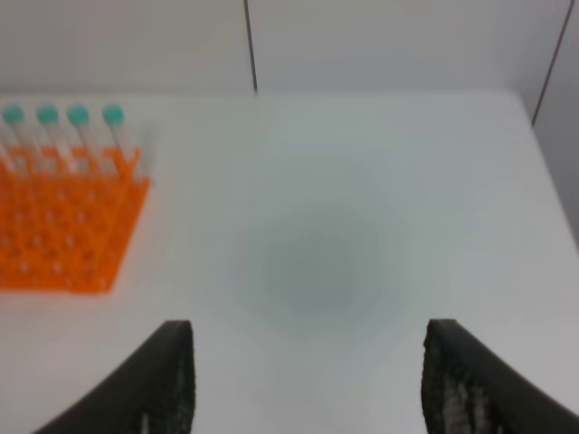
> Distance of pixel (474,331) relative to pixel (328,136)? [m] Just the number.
0.315
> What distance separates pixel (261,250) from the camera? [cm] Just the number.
58.4
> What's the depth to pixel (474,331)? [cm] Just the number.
51.2
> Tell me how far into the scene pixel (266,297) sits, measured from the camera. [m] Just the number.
0.542
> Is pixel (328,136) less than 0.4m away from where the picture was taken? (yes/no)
no
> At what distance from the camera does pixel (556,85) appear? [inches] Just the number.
29.5
